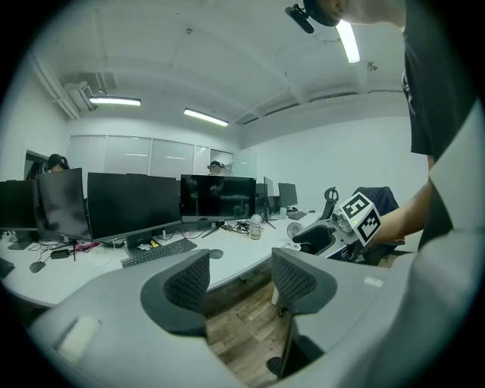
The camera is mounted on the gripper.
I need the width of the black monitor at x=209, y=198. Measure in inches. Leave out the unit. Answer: 13.9
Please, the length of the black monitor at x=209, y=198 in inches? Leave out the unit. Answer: 23.8
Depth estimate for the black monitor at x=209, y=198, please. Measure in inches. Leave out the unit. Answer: 33.8
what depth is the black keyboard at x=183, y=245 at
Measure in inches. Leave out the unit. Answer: 24.2
